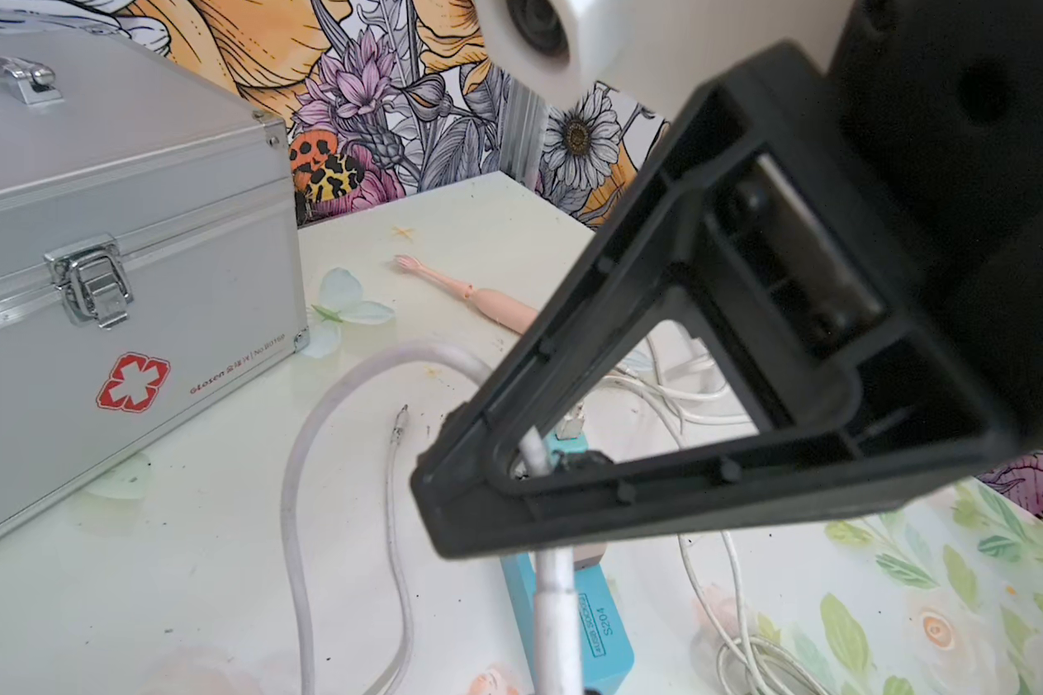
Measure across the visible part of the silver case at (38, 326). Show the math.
True size ≈ 24.8 cm
Opposite edges: (5, 34), (58, 500)
Size in pixels = √((58 - 5)² + (500 - 34)²) = 469 px
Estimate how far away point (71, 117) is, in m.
0.280
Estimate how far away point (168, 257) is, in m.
0.303
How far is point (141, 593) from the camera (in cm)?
29.4
